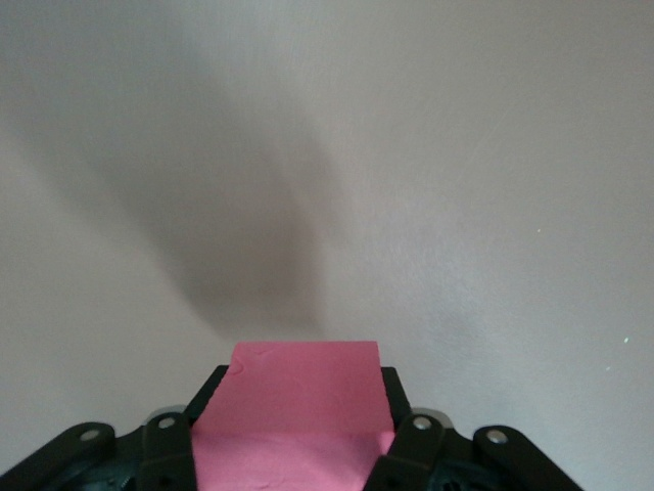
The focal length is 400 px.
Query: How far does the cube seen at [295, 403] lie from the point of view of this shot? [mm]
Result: 124 millimeters
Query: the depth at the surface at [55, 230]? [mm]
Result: 213 millimeters
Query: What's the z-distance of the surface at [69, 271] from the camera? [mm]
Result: 221 millimeters
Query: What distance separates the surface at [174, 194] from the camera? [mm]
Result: 211 millimeters
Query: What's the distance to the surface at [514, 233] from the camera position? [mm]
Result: 228 millimeters
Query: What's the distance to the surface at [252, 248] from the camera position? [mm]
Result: 222 millimeters
